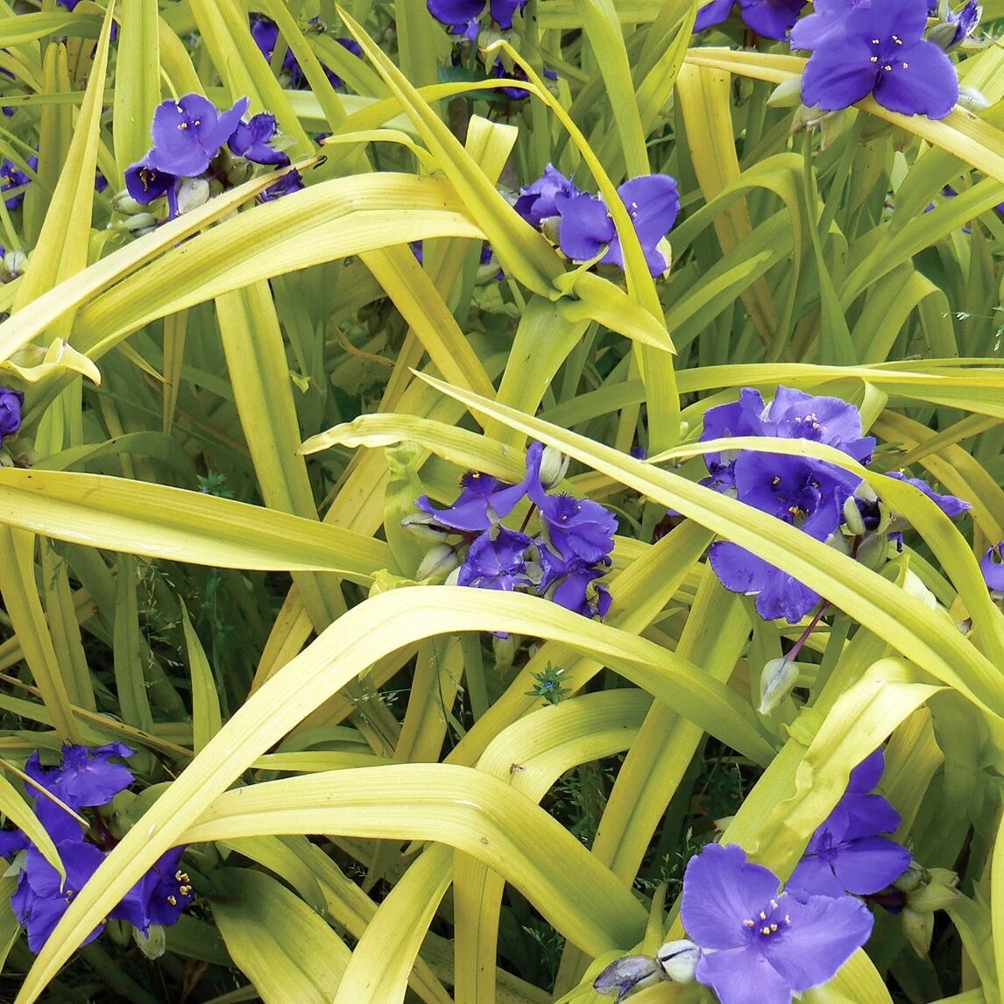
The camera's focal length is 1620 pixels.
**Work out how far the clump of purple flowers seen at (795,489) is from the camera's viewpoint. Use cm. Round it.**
35 centimeters

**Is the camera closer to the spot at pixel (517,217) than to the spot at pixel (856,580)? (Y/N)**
N

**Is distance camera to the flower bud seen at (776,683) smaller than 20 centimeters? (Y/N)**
N

